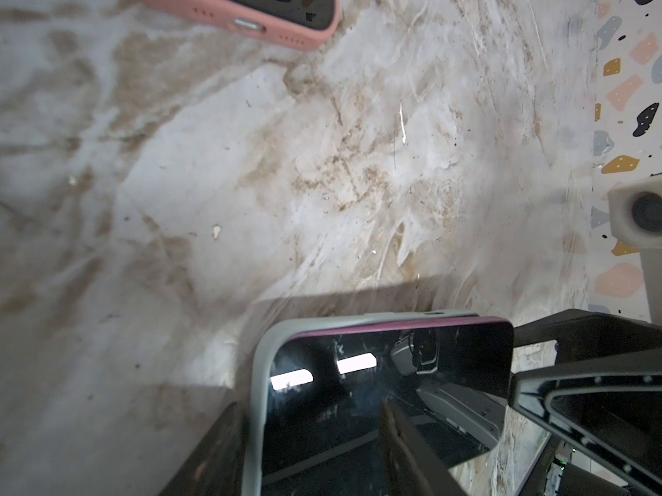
farther one between the point at (315,436) and the point at (28,296): point at (315,436)
Euclidean the point at (315,436)–the point at (134,340) (inches): 2.6
Distance (the point at (285,243), the point at (28,296)) (inches): 2.8
the point at (390,397) observed depth (inches): 4.5
shallower of the point at (490,46) and the point at (134,340): point at (134,340)
camera range to the point at (237,121) (inches): 3.6
the point at (285,243) range from camera (inches): 4.1
